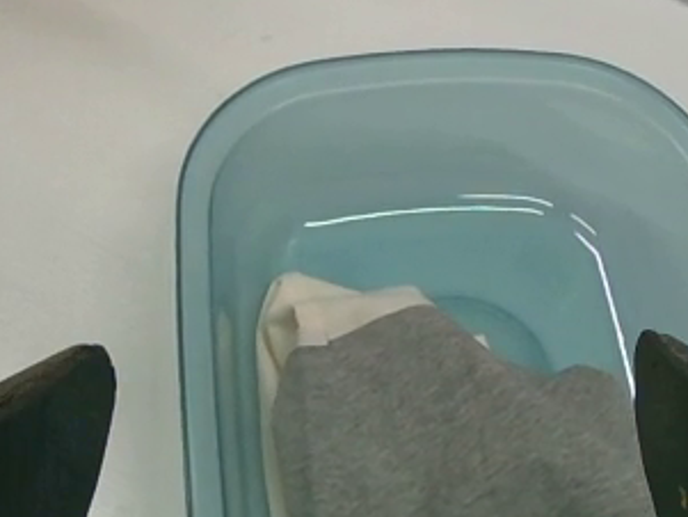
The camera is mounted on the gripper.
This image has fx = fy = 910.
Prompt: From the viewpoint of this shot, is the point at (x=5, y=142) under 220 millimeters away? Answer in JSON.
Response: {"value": false}

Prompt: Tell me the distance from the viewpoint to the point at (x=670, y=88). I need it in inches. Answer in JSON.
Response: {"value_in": 21.8}

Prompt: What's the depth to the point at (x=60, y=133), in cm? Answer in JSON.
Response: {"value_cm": 46.6}

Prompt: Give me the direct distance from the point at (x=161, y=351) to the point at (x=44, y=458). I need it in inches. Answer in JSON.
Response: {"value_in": 11.9}

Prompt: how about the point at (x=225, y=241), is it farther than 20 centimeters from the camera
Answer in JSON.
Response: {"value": true}

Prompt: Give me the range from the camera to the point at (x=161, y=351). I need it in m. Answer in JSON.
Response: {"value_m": 0.423}

